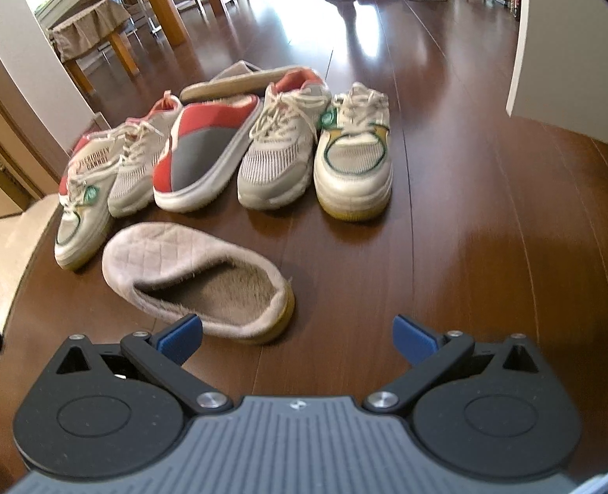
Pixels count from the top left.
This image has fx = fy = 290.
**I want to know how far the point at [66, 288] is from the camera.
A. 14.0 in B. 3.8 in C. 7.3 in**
A

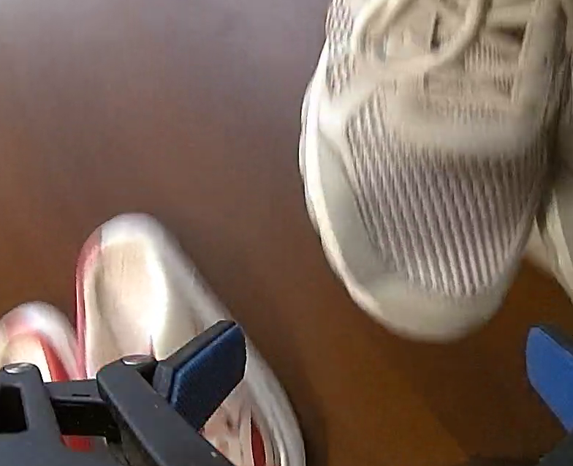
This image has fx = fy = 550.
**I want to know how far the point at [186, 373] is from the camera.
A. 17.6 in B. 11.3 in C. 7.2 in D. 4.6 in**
D

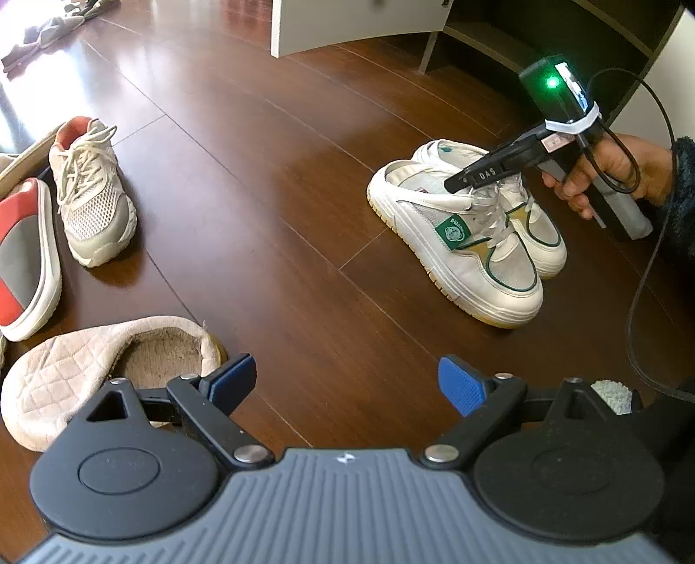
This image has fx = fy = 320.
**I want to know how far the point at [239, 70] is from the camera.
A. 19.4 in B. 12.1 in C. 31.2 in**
A

